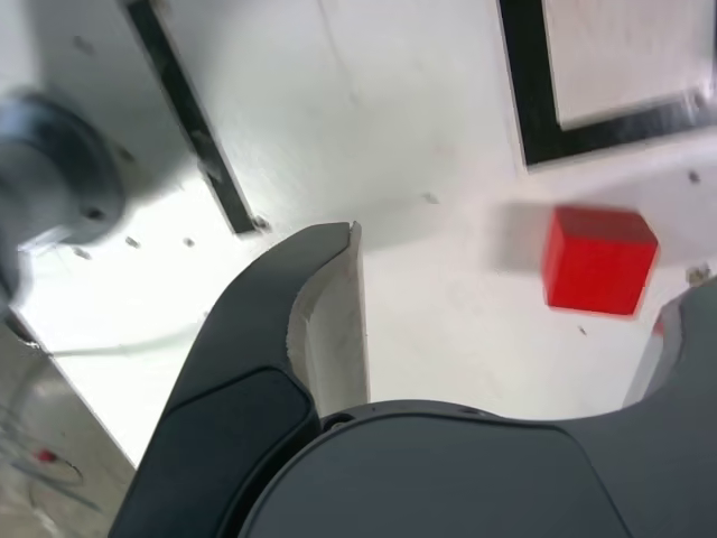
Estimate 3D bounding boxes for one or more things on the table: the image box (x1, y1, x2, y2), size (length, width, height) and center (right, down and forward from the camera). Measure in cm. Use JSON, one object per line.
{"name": "red cube", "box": [542, 206, 659, 315], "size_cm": [4.1, 3.8, 4.2], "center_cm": [11.5, -0.8, 21.7]}

